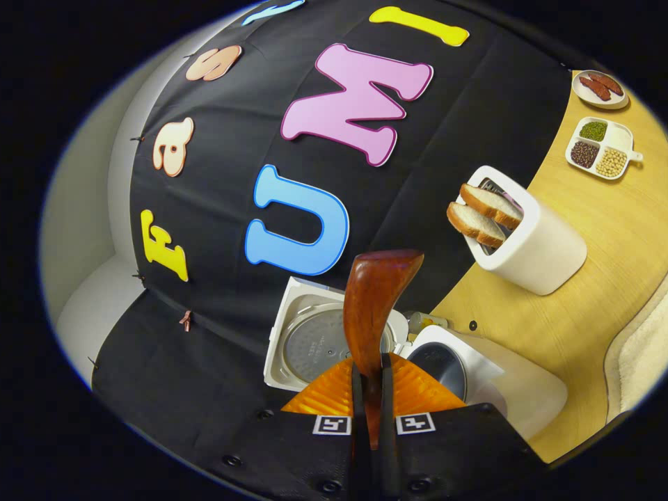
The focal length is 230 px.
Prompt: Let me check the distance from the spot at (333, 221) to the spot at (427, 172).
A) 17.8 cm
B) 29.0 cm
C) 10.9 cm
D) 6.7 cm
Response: B

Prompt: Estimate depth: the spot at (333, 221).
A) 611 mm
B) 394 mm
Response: A

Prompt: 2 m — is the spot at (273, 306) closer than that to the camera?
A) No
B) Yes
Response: B

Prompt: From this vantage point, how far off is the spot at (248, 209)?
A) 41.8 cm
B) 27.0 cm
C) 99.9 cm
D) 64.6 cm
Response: D

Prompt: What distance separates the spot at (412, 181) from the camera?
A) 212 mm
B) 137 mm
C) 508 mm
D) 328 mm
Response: C

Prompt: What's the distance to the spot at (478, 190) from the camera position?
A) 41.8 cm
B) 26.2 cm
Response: B

